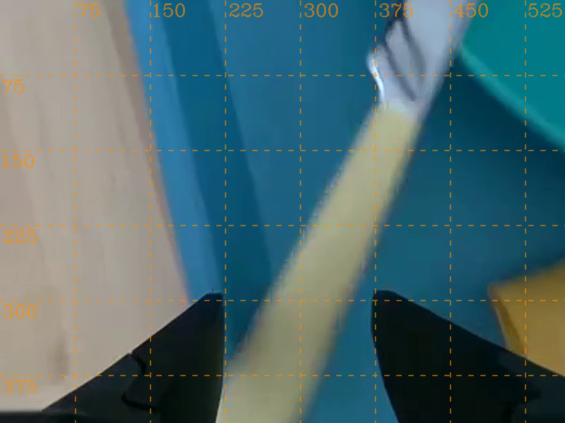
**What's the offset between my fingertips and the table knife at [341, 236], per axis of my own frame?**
Right: 1.0 cm, then up: 1.7 cm, then forward: 0.3 cm

